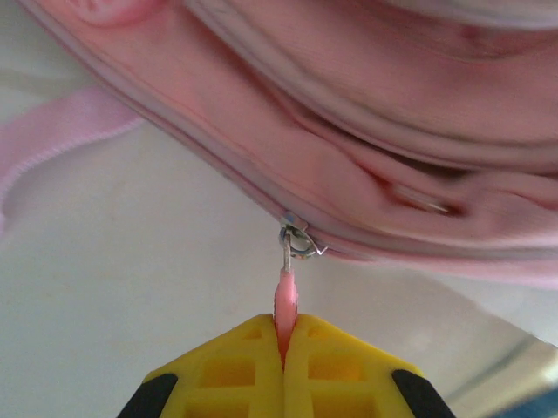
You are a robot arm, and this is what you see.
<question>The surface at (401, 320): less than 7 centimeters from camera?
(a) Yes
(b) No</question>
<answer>(b)</answer>
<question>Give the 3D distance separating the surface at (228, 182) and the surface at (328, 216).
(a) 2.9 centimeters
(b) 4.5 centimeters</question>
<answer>(b)</answer>
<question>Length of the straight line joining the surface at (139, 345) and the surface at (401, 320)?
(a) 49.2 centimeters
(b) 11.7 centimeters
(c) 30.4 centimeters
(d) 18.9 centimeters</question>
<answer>(b)</answer>
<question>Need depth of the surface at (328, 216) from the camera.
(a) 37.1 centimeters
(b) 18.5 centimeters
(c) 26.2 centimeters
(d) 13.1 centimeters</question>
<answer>(d)</answer>
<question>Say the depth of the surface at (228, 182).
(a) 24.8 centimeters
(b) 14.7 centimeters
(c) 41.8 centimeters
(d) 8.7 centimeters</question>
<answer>(b)</answer>
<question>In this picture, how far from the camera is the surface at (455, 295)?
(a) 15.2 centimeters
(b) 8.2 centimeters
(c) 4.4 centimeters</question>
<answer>(a)</answer>
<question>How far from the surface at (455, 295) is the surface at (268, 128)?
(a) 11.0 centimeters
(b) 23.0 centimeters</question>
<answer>(a)</answer>
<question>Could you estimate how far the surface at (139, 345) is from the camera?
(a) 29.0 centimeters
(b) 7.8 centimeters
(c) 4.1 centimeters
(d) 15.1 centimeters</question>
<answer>(d)</answer>
